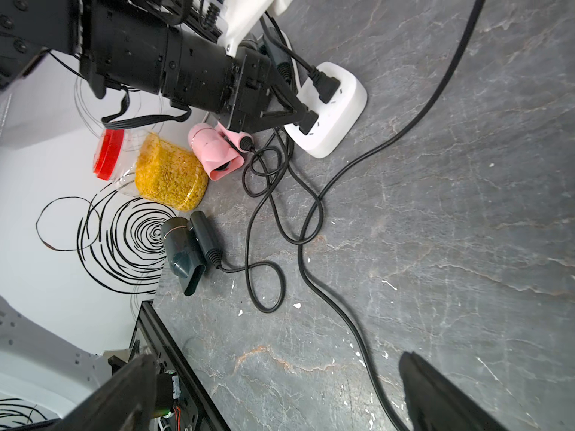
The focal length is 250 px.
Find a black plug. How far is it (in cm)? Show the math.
Location: (327, 85)
Edge pixels: (309, 77), (334, 93)
Apparent size = sqrt((334 - 309)^2 + (93 - 77)^2) = 30 px
Actual size: about 3.6 cm
Distance = focal length * actual size / apparent size = 250 * 3.6 / 30 = 30.0 cm
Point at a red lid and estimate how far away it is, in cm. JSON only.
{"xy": [112, 137], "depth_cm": 45.8}
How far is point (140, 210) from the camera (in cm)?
67.4
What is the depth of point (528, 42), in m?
0.200
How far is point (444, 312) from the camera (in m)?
0.201
